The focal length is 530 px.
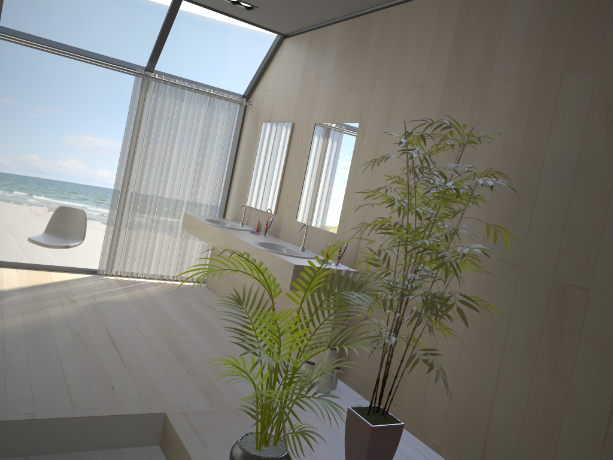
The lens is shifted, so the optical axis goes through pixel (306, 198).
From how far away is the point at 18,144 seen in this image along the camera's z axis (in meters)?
13.9

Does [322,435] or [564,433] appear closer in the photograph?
[564,433]

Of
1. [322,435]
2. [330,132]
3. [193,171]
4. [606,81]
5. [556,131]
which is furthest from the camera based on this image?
[193,171]

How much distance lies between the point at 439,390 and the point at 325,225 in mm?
1628

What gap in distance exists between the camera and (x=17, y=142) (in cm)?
1388

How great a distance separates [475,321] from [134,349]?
2193mm

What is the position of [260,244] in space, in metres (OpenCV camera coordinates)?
(-0.36, 0.37, 4.20)

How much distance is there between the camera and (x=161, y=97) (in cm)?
540

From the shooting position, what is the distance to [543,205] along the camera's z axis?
8.52 ft

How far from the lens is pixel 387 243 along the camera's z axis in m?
3.54

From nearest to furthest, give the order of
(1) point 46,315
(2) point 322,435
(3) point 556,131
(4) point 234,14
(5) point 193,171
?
(3) point 556,131
(2) point 322,435
(1) point 46,315
(4) point 234,14
(5) point 193,171

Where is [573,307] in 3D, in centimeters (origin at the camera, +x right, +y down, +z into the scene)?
(120, 49, 239)

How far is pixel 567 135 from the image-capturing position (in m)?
2.55

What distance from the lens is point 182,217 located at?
5653 mm

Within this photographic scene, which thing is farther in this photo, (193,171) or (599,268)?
(193,171)

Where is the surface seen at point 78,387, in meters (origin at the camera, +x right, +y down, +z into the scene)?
(-1.22, 1.01, 2.83)

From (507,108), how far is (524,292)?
99cm

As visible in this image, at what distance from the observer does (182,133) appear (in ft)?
18.1

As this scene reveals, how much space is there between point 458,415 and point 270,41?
14336mm

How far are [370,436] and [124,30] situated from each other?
1453cm

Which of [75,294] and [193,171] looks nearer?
[75,294]

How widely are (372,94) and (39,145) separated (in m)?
12.7

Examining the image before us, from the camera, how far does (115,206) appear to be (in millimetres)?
5259
